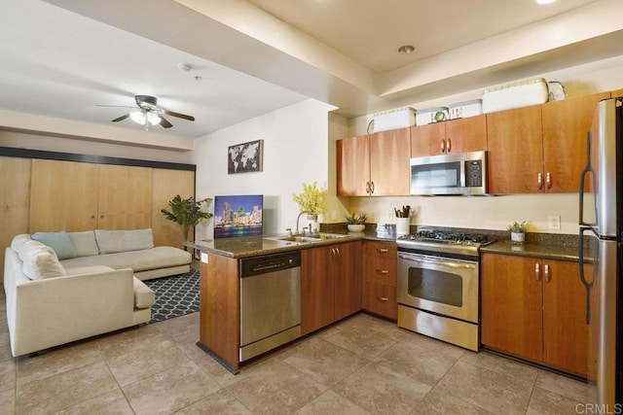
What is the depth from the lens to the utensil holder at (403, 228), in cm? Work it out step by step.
Edge pixels: (402, 217), (402, 237)
Real size across the view ≈ 23.1 cm
Size in the image = 237 - 217 = 20 px
Focal length ≈ 290 px
Distance from the camera = focal length × real size / size in the image = 290 × 23.1 / 20 = 334.9 cm
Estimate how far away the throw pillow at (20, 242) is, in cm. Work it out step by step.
Edge pixels: (29, 234), (14, 251)
Real size across the view ≈ 29.2 cm
Size in the image = √((29 - 14)² + (251 - 234)²) = 23 px
Distance from the camera = focal length × real size / size in the image = 290 × 29.2 / 23 = 368.2 cm
